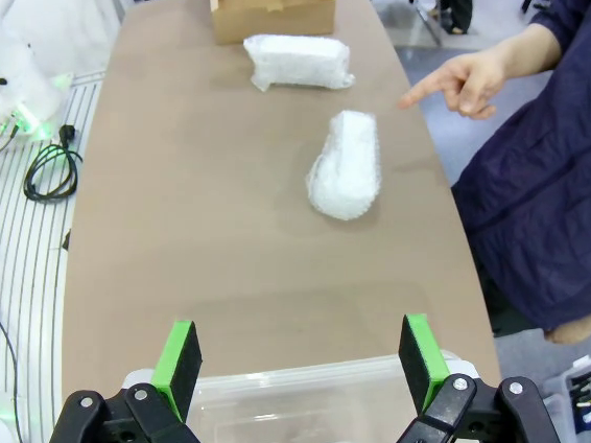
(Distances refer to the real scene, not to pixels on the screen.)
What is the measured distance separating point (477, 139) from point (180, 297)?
1770 millimetres

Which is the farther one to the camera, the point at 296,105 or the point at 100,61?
the point at 100,61

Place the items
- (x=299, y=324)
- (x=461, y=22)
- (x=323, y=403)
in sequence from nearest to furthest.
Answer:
(x=323, y=403) → (x=299, y=324) → (x=461, y=22)

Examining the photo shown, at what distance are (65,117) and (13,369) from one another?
606 mm

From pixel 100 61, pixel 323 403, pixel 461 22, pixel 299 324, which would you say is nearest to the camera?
pixel 323 403

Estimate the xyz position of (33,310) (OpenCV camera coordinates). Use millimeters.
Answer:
(-503, 172, 597)

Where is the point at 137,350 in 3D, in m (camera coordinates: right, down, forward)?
(-0.206, 0.169, 0.450)

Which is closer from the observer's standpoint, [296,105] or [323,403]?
[323,403]

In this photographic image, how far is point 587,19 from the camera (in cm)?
36.9

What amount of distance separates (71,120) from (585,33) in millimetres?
1047

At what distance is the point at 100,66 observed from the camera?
183.3 cm

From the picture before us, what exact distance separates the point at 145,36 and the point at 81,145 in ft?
0.939

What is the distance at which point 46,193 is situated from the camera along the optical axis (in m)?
0.707

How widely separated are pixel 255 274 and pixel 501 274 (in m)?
0.432

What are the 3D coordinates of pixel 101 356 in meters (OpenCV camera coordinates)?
(-0.259, 0.181, 0.443)

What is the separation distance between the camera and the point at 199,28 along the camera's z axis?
29.25 inches

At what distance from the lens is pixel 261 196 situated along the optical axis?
0.553 meters

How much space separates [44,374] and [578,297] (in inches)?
36.75

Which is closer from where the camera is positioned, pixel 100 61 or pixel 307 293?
pixel 307 293

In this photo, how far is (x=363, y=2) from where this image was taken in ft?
2.629

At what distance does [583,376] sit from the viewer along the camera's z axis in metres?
1.138

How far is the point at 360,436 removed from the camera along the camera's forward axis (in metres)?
0.409

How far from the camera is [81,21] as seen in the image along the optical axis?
1.528 meters
